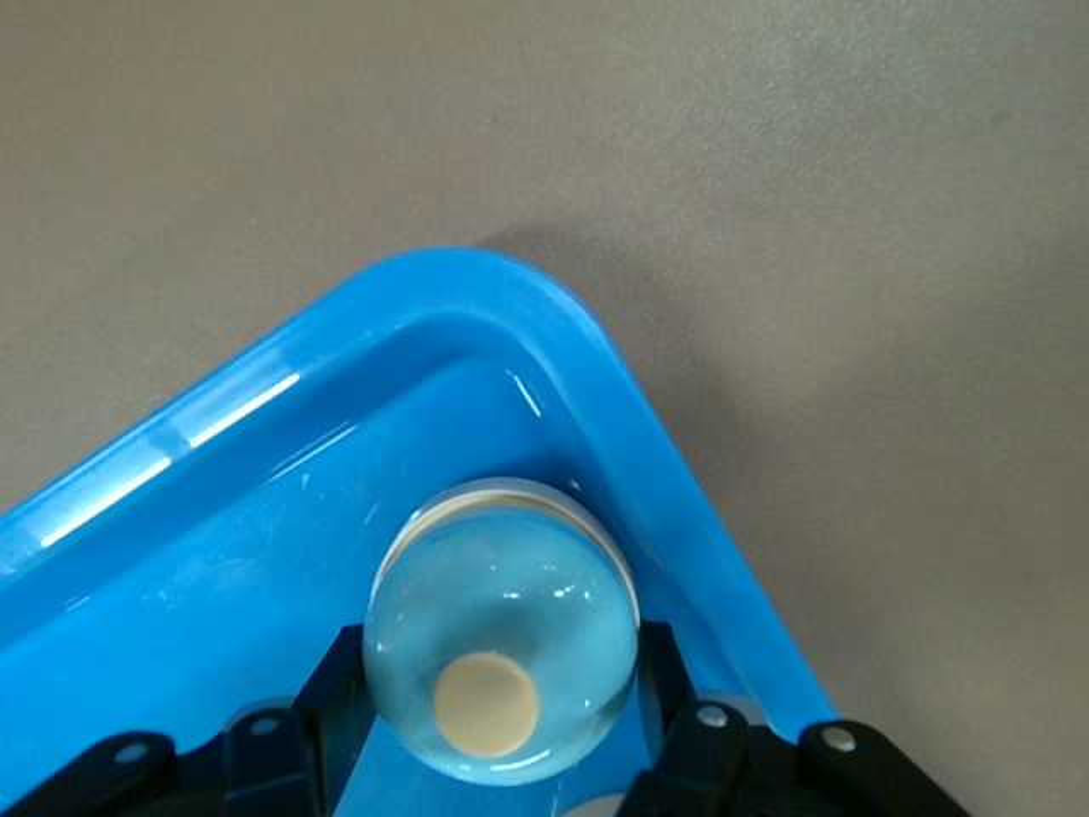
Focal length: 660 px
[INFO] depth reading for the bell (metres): 0.12
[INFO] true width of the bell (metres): 0.05
